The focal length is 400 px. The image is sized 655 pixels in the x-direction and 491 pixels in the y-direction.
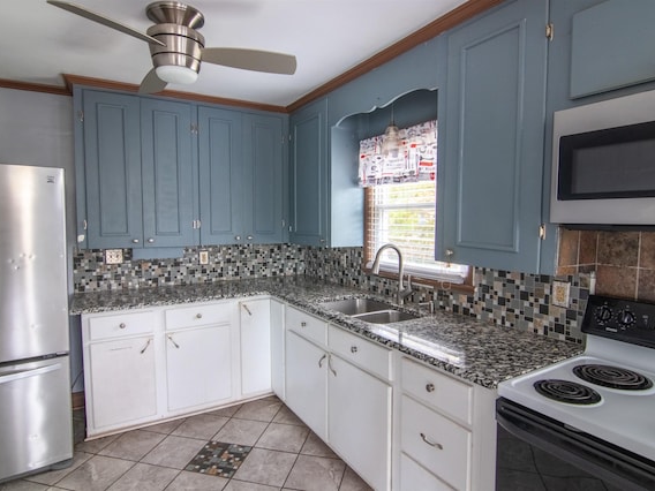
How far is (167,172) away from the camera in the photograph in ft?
9.67

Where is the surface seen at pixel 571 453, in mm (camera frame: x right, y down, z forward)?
(662, 565, 1086)

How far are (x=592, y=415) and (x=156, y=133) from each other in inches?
116

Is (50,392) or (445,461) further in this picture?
(50,392)

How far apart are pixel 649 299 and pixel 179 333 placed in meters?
2.54

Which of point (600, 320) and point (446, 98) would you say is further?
point (446, 98)

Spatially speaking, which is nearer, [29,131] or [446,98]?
[446,98]

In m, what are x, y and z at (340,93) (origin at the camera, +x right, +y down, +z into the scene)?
(0.09, -1.03, 2.71)

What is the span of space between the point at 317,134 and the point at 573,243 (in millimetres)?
1968

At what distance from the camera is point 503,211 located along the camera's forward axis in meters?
1.66

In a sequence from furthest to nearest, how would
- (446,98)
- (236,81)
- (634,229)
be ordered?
(236,81) → (446,98) → (634,229)

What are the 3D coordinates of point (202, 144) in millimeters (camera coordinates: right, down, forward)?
(-969, -782, 3074)

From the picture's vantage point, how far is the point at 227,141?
3.17 m

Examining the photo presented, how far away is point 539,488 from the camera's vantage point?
3.87 feet

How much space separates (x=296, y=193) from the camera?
333cm

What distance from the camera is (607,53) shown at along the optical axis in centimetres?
129

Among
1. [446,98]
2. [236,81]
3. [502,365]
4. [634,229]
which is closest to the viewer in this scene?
[634,229]

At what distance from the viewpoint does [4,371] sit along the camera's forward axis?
2.09 m

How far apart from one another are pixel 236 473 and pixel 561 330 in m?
1.82

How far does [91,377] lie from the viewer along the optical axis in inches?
96.9

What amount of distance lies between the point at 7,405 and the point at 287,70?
7.41ft

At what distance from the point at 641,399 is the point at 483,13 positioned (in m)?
1.58

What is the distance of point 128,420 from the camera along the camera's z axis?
8.45 feet
